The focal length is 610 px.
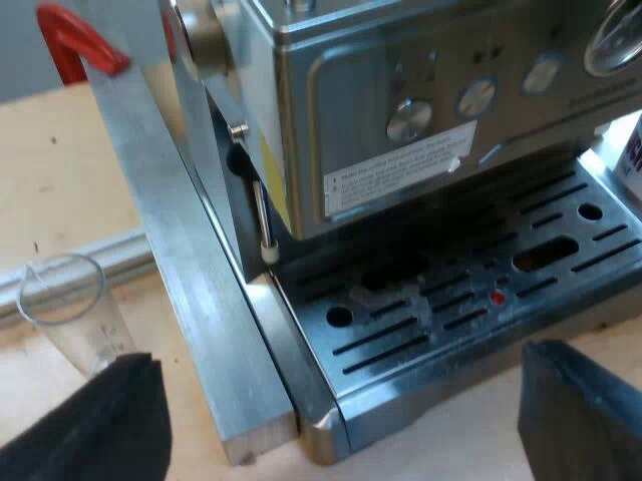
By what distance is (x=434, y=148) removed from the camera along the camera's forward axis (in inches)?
9.87

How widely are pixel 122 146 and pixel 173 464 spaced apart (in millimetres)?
278

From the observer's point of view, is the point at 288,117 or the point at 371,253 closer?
the point at 288,117

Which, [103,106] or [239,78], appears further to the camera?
[103,106]

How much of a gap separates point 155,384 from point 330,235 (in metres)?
0.348

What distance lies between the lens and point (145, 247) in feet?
1.653

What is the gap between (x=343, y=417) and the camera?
0.393m

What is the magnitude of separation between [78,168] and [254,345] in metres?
0.293

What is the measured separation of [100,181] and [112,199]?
2.8 cm

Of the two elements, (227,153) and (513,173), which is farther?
(513,173)

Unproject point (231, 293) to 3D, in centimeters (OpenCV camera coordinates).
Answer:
(-7.3, 2.8, 45.0)

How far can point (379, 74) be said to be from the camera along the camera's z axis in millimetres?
205

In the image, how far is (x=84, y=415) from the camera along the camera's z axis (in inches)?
3.59

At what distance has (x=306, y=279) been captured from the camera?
0.450 m

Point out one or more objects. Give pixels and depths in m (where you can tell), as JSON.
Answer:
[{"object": "espresso machine", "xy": [431, 110], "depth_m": 0.231}, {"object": "aluminium frame post", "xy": [201, 301], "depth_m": 0.446}, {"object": "slotted drip tray", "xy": [471, 291], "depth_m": 0.445}, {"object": "clear measuring glass", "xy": [70, 311]}, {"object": "steam wand", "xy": [263, 215], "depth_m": 0.395}, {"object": "red clamp", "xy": [75, 45], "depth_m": 0.608}]

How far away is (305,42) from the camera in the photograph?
184mm

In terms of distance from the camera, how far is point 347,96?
206 millimetres

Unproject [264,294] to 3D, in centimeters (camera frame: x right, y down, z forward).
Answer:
(-4.8, 2.9, 44.7)
